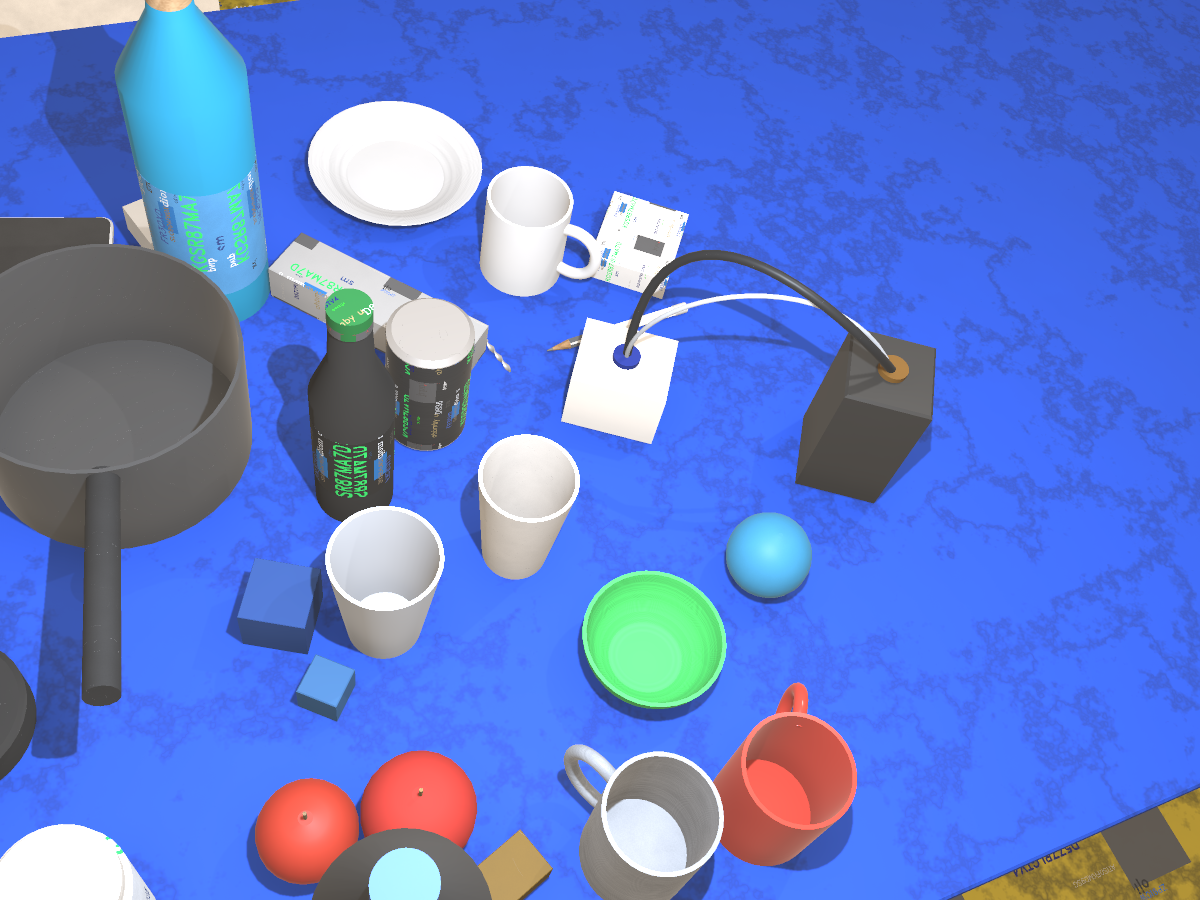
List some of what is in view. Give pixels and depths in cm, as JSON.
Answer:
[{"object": "cup", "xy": [524, 492], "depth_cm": 92.5}]

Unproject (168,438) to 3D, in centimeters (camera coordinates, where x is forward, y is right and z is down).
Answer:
(95.0, -33.8, -0.9)

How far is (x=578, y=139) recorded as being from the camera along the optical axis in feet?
3.945

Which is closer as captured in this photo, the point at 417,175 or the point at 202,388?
the point at 202,388

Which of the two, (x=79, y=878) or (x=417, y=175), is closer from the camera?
(x=79, y=878)

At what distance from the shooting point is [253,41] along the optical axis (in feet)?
3.951

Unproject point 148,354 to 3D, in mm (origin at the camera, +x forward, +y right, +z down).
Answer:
(988, -368, -78)

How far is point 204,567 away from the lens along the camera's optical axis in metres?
0.902

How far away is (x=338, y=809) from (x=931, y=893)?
1.374 ft

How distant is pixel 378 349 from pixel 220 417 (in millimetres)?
205

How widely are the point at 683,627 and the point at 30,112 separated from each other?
29.88 inches

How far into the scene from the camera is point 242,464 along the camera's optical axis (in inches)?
36.96

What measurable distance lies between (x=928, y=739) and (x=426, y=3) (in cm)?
88.8

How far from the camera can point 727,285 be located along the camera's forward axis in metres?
1.131

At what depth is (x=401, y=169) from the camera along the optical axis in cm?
113.9

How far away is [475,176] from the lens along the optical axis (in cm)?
112.6

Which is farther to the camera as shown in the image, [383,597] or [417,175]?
[417,175]

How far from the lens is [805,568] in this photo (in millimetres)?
924
